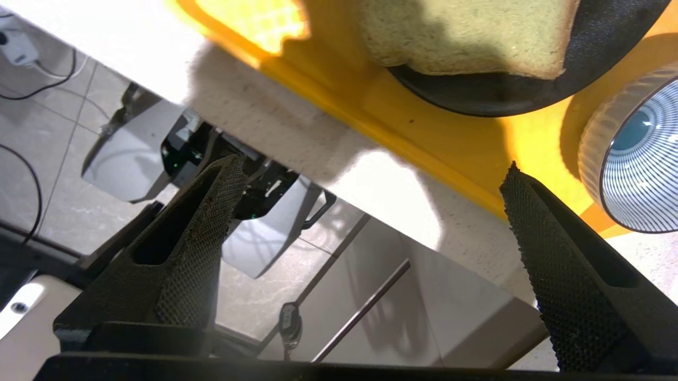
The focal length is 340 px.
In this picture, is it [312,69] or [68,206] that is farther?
[68,206]

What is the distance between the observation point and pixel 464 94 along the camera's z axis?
0.736ft

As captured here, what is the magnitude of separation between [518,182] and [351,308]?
941mm

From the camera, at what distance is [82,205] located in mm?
1212

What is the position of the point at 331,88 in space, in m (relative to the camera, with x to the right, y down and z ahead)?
(-0.007, -0.073, 0.244)

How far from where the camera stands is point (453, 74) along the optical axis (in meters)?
0.219

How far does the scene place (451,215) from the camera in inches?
11.87

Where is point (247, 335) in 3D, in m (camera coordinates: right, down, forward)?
(-0.415, 0.635, 1.498)

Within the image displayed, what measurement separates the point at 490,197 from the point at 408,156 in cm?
8.4

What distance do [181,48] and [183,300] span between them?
20.7 centimetres

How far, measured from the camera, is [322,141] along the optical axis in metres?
0.265

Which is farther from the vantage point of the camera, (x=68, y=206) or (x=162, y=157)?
(x=68, y=206)

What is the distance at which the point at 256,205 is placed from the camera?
974 mm

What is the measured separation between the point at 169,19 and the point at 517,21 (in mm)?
218

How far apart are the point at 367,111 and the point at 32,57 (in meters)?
1.182

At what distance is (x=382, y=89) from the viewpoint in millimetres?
246

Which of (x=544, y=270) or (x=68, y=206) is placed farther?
(x=68, y=206)

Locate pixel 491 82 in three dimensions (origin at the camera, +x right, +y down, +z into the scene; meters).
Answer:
(0.097, -0.071, 0.224)

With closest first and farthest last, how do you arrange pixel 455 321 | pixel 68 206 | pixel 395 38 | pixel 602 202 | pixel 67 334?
pixel 67 334
pixel 395 38
pixel 602 202
pixel 455 321
pixel 68 206

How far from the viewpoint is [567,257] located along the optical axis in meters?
0.085

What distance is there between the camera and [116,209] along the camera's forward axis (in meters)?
1.221

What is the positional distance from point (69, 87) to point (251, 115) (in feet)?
3.711

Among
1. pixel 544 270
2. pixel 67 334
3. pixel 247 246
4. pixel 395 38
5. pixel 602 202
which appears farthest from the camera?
pixel 247 246
